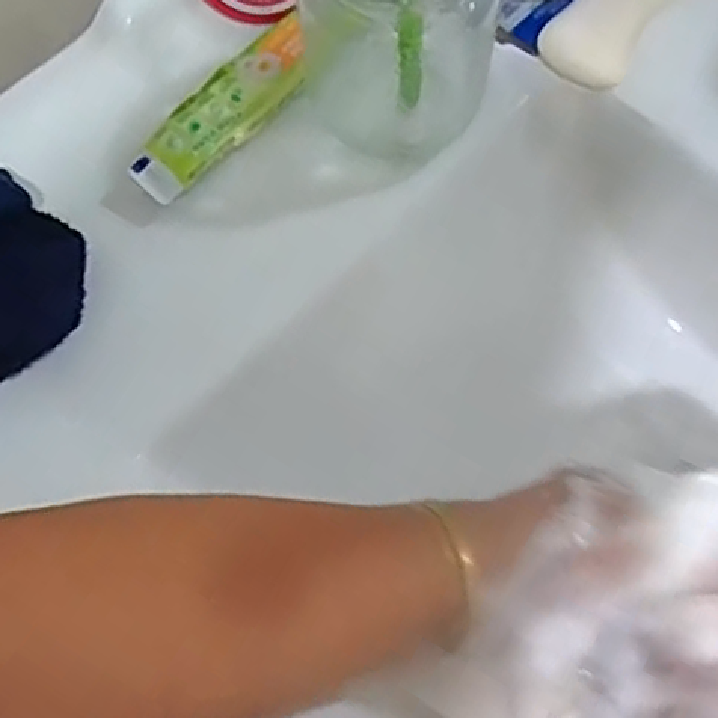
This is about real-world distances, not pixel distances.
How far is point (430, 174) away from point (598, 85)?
0.095 meters

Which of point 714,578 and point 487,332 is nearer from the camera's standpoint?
point 714,578

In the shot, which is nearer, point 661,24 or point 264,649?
point 264,649

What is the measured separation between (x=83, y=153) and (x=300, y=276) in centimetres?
11.8

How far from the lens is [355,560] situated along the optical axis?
28.7 centimetres

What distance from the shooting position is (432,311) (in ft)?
1.390

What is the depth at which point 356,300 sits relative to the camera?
1.328 ft

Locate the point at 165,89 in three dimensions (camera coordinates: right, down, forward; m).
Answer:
(-0.091, -0.127, 0.421)

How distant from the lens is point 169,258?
0.405 metres

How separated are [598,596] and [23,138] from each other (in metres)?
0.316

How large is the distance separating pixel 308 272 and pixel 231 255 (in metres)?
0.036

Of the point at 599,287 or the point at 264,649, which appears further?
the point at 599,287

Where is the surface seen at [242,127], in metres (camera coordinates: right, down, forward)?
(-0.055, -0.108, 0.418)

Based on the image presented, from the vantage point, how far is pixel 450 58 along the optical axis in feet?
1.262

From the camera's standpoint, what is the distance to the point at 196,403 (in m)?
0.386

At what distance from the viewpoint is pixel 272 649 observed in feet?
0.892

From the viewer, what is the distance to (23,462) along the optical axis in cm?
37.1

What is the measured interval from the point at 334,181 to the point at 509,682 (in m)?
0.226

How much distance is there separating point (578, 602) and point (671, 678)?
39 mm

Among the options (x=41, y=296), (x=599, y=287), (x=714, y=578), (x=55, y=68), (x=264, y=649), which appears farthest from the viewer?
(x=599, y=287)

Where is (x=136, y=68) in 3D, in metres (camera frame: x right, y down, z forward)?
(-0.105, -0.137, 0.422)

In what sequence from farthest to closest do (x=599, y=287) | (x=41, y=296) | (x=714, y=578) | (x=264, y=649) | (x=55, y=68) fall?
(x=599, y=287) > (x=55, y=68) > (x=41, y=296) > (x=714, y=578) > (x=264, y=649)

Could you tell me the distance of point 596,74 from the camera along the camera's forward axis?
16.51 inches
